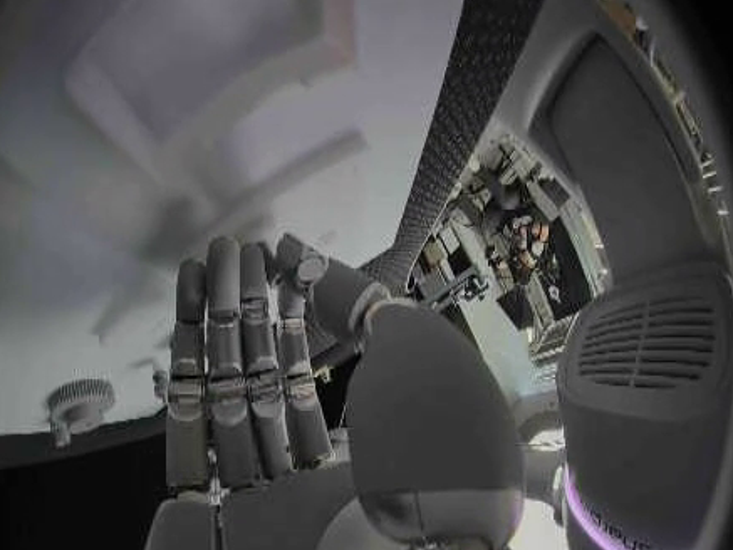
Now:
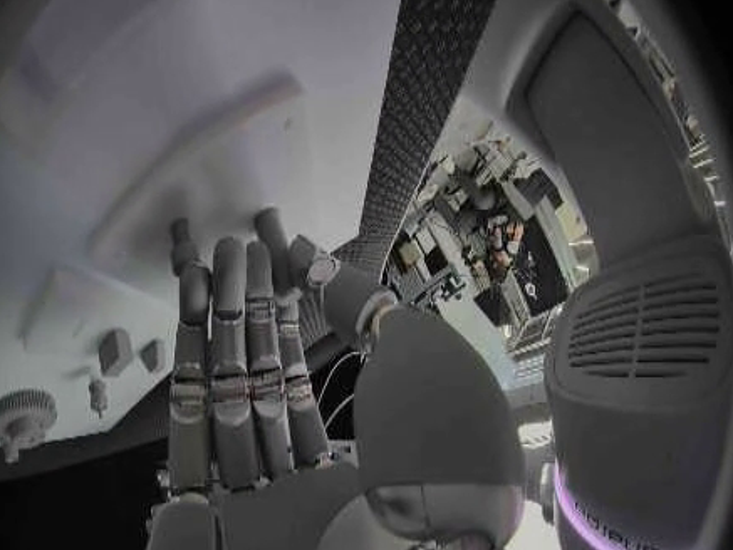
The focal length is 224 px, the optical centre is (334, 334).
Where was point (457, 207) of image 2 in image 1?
[481, 206]
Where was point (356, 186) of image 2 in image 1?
[396, 208]
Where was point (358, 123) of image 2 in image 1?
[403, 160]
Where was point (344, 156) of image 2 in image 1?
[390, 186]
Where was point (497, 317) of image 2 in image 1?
[520, 320]
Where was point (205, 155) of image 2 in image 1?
[287, 192]
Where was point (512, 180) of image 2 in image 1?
[537, 180]
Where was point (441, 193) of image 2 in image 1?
[466, 192]
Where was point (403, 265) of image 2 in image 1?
[427, 265]
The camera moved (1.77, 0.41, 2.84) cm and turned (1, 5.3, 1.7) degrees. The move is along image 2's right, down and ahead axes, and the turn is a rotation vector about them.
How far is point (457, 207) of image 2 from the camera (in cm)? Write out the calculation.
In image 1: (481, 206)
Lens distortion: too large to triangulate
Estimated depth ~ 217.2 cm
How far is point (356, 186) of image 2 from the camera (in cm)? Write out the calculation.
In image 1: (396, 208)
Lens distortion: too large to triangulate
Estimated depth ~ 15.8 cm
